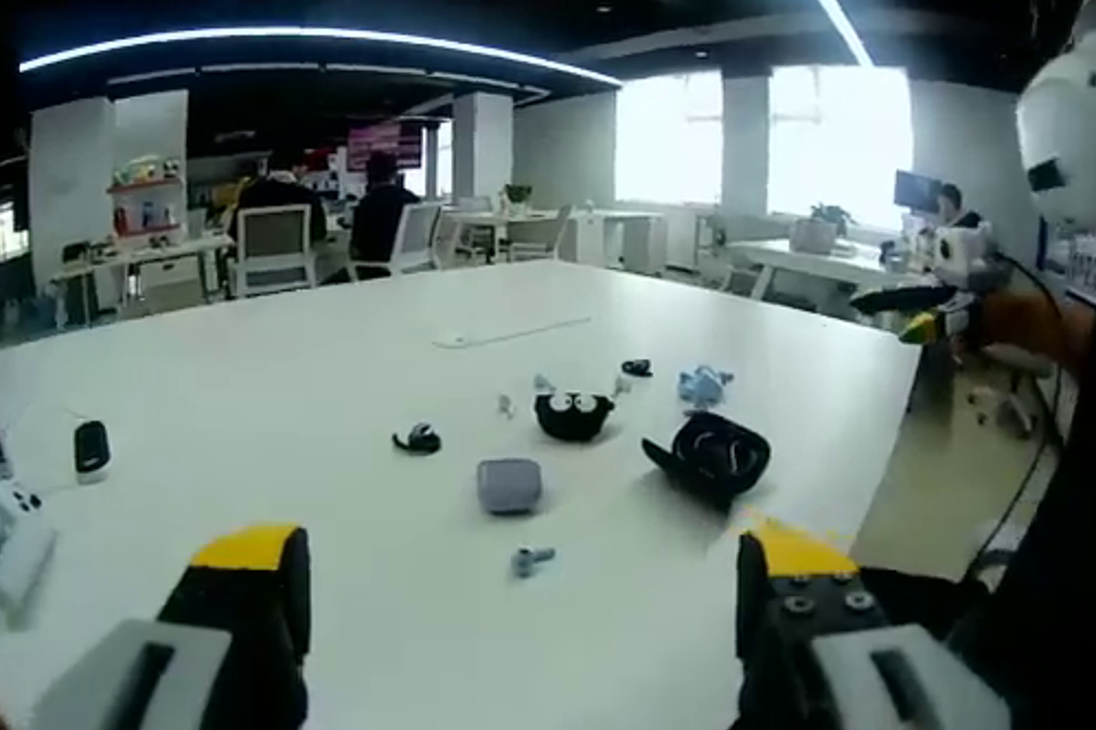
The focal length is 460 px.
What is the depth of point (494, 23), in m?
3.726
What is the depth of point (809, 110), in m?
3.844
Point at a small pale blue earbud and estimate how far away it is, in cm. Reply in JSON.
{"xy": [529, 560], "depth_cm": 26.5}
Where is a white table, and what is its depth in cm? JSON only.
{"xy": [358, 639], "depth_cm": 20.3}
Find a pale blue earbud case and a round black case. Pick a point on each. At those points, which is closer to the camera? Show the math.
Pale blue earbud case: at (509, 487), depth ≈ 32.3 cm
Round black case: at (573, 415), depth ≈ 42.3 cm
Depths: 32.3 < 42.3
Answer: pale blue earbud case
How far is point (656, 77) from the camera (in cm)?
516.5
